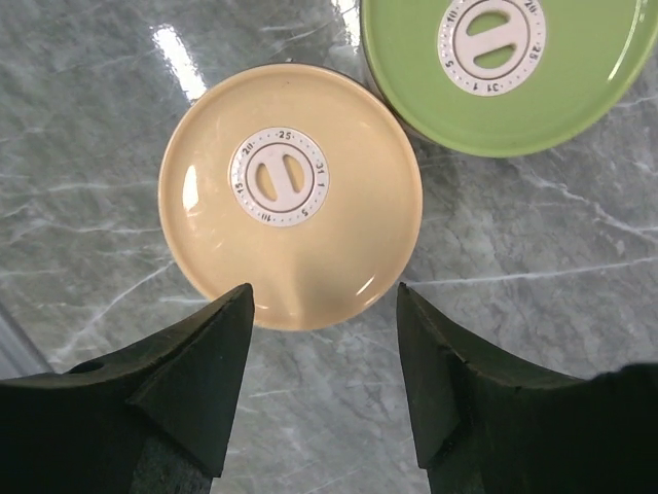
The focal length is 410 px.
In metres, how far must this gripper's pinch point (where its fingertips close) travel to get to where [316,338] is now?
0.135

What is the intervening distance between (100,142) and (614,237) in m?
0.323

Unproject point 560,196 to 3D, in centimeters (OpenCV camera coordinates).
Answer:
(13.6, -3.0, 24.3)

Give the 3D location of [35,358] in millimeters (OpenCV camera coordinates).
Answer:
(-219, 83, 290)

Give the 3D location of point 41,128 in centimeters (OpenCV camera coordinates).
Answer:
(-18.0, -7.1, 24.4)

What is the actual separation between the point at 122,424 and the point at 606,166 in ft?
0.890

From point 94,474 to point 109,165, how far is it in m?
0.232

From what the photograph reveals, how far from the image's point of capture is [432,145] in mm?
238

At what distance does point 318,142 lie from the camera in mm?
173

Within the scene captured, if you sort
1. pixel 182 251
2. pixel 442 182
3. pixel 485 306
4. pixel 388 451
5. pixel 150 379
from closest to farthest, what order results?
1. pixel 150 379
2. pixel 182 251
3. pixel 442 182
4. pixel 485 306
5. pixel 388 451

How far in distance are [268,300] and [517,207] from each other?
161mm

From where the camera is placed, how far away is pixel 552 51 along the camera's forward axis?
0.160 m

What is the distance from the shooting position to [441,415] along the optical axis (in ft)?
0.267

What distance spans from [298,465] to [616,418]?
0.318 m

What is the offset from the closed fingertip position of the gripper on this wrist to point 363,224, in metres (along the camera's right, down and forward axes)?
(0.017, -0.027, 0.029)

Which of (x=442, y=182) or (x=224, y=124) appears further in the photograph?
(x=442, y=182)

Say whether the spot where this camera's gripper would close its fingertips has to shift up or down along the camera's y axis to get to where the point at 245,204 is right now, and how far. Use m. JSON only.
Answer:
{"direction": "up", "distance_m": 0.037}

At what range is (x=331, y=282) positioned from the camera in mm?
184

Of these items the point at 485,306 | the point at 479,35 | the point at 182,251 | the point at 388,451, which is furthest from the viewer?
the point at 388,451

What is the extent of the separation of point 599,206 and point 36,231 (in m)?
0.359

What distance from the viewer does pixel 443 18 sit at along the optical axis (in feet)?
0.519

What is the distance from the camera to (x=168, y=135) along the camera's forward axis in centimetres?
24.3

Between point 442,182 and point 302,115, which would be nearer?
point 302,115

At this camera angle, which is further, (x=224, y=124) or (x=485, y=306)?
(x=485, y=306)

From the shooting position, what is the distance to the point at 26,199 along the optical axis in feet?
0.845

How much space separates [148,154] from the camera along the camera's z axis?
0.808ft

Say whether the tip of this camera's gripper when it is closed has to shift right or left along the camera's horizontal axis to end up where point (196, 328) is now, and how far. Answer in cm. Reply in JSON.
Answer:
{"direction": "left", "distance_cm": 2.9}
